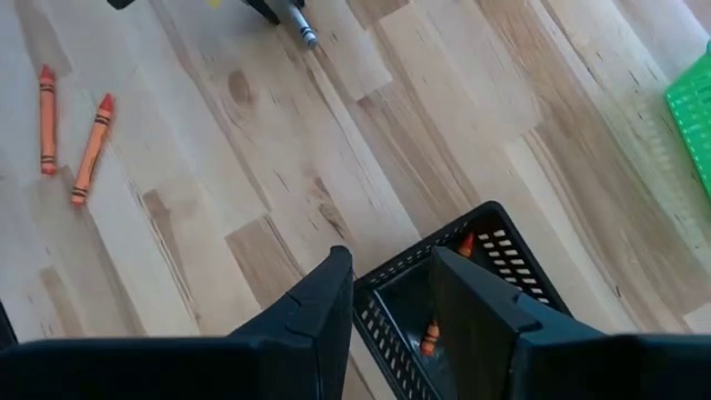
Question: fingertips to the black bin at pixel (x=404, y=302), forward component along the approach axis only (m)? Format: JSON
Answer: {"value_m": 0.126}

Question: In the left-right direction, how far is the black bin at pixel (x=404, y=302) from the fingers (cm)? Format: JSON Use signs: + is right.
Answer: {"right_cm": 2.0}

